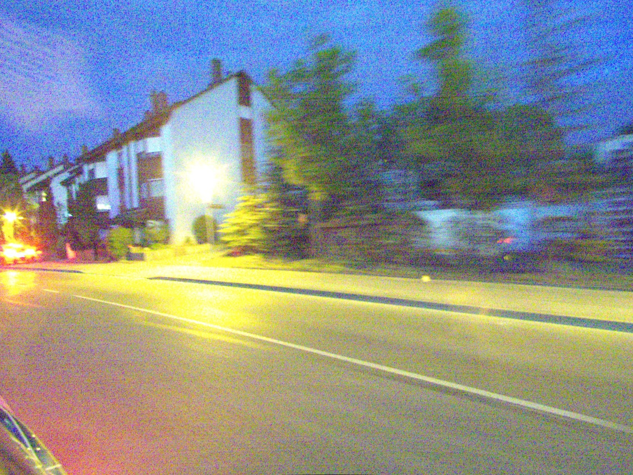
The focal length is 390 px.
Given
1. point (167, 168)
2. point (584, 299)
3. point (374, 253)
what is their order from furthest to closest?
point (167, 168), point (374, 253), point (584, 299)

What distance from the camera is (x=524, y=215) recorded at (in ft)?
75.5

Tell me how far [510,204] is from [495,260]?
1521mm

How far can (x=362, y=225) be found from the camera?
1249cm

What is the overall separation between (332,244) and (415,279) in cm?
579

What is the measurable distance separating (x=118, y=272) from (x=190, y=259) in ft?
12.8

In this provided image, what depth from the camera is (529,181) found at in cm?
845

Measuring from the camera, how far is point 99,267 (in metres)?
22.9

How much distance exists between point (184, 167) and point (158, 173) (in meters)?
1.97

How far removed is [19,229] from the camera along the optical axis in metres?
39.5

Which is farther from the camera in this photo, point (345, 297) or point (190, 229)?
point (190, 229)

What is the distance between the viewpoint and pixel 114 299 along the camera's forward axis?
10.8 m

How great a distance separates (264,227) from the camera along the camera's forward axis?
16.9 m

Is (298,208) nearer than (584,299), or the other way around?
(584,299)

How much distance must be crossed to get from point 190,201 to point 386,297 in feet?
64.2

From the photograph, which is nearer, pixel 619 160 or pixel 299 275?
pixel 299 275

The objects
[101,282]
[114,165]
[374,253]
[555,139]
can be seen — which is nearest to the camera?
[555,139]

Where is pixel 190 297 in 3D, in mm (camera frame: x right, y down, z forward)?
(-3353, 1561, 10718)

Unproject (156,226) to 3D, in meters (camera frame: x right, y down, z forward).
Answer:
(-10.41, -0.73, 26.31)

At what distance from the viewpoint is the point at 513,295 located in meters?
7.98

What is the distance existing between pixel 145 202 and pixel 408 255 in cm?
2044

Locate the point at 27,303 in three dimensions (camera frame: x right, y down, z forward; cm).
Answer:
(-756, 168, 1070)

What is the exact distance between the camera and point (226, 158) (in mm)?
27420
